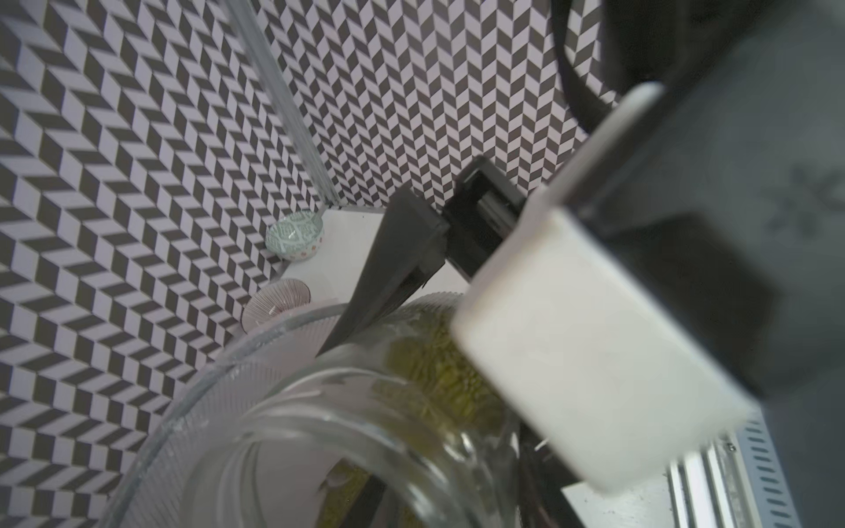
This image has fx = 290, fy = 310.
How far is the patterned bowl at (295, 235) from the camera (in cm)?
54.9
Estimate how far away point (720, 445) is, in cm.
36.1
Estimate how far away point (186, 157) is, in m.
0.423
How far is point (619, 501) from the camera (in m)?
0.348
